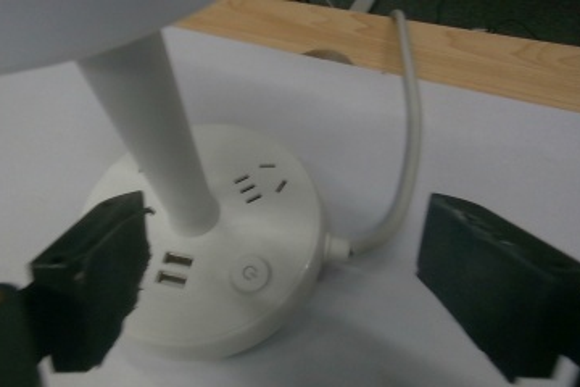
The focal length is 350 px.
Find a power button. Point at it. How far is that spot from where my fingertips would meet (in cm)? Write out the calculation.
Where the fingertips would meet: pixel (275, 213), depth ≈ 11.2 cm
Power button: pixel (248, 273), depth ≈ 14.3 cm
Ahead = object depth − fingertip depth = 14.3 − 11.2 = 3.1 cm
Right of the fingertips ≈ -0.8 cm
Down from the fingertips ≈ 2.6 cm
Distance = √(ahead² + right² + down²) = √(3.1² + (-0.8)² + 2.6²) = 4.1 cm
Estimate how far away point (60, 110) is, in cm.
25.5
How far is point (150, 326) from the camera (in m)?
0.139
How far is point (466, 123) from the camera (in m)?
0.211
